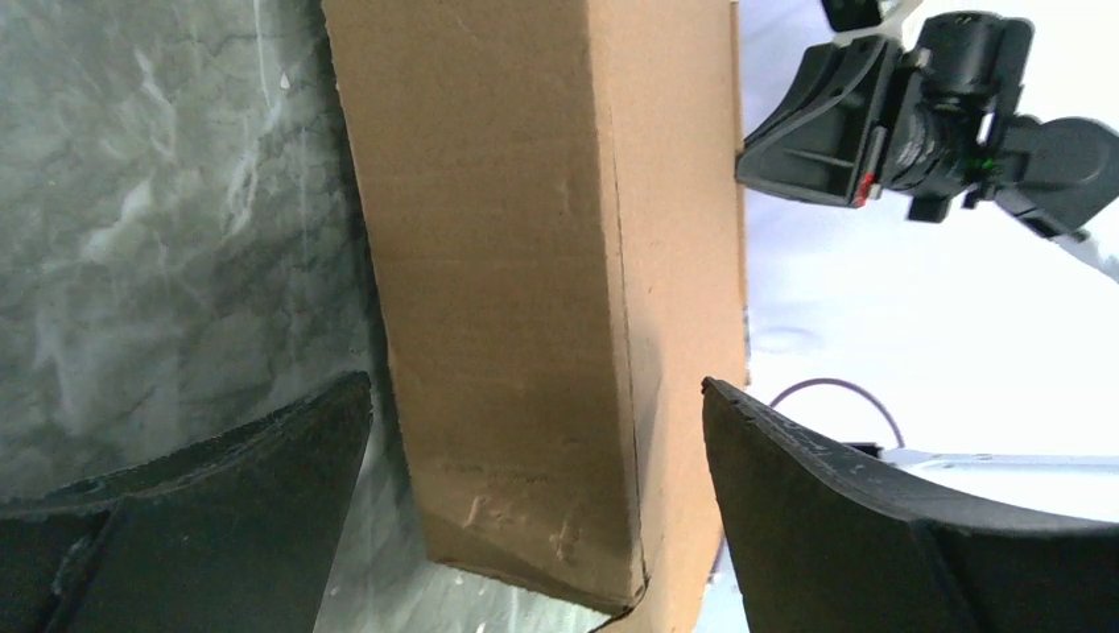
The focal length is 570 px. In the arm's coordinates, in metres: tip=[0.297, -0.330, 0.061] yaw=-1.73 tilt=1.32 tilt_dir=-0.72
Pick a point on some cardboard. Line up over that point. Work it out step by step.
Cardboard: at (541, 112)
Going straight down, the gripper lands at: (534, 386)
Error right in the image: about -0.038 m
Error up in the image: about 0.055 m
Image right, in the arm's axes = (cos(yaw), sin(yaw)) = (cos(-1.73), sin(-1.73)) = (-0.159, -0.987)
Image up, in the arm's axes = (-sin(yaw), cos(yaw)) = (0.987, -0.159)
Move = error right * image right + error up * image up = -0.038 * (-0.159, -0.987) + 0.055 * (0.987, -0.159) = (0.060, 0.029) m
Goal = tip + move = (0.297, -0.330) + (0.060, 0.029) = (0.357, -0.301) m
Distance to move = sqrt(0.060^2 + 0.029^2) = 0.067 m
Already lined up (within 0.02 m)? 0.067 >= 0.02, so no
